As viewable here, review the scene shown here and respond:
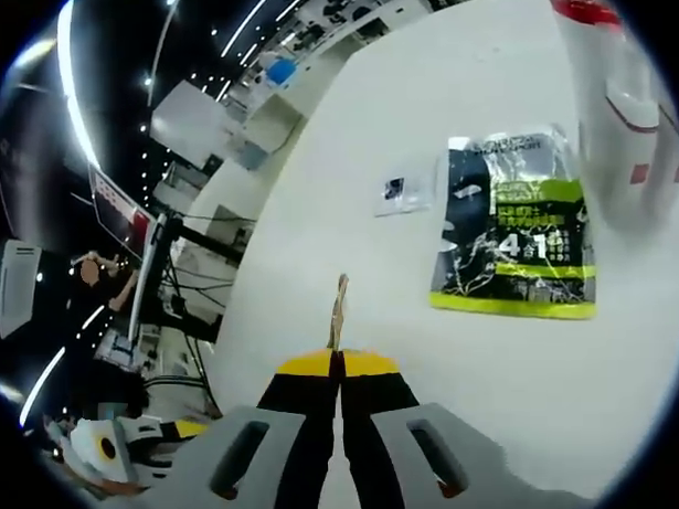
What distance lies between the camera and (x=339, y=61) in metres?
2.06

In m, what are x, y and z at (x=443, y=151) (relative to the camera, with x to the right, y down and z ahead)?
(0.104, -0.102, 0.202)

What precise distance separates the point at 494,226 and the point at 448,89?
0.22 m

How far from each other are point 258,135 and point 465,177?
373.6 cm

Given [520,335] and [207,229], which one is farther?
[207,229]

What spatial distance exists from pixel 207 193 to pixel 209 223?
0.27 metres

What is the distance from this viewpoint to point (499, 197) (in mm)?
141

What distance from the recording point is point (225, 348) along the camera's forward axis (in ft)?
1.13

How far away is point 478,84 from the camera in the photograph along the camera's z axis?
19.6 cm

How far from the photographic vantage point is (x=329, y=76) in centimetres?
209.6

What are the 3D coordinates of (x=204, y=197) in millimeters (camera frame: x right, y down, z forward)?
(-1149, -484, 1719)

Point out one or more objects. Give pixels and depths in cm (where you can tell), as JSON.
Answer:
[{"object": "small white card", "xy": [402, 188], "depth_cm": 22.3}, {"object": "white table", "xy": [348, 152], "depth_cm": 32.8}, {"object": "black-and-green sachet", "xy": [519, 236], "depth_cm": 12.2}, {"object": "thin gold foil sachet", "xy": [339, 305]}]

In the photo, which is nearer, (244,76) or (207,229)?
(207,229)

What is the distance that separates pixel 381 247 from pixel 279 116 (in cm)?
386.2

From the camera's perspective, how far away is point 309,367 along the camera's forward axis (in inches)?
3.66

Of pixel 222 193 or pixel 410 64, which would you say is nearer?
pixel 410 64

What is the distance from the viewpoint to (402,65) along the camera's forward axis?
353 mm

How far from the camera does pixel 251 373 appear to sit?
0.884 feet
